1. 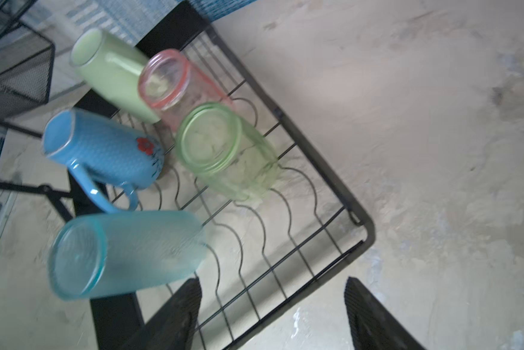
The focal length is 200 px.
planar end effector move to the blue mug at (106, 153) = 7.7 inches left / 0.3 inches up
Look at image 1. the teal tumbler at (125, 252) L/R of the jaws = left
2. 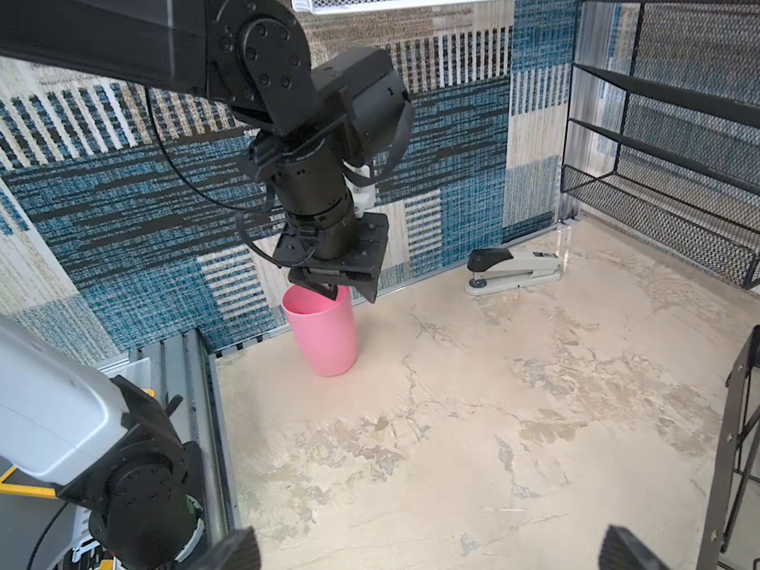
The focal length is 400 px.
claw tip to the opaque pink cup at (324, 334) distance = 15.9 inches
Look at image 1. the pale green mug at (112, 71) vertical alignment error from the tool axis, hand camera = 3.4 inches up
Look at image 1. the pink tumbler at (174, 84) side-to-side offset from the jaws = 4.2 inches left
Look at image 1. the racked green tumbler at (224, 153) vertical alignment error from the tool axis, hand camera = 1.1 inches up
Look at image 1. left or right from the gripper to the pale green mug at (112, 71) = left
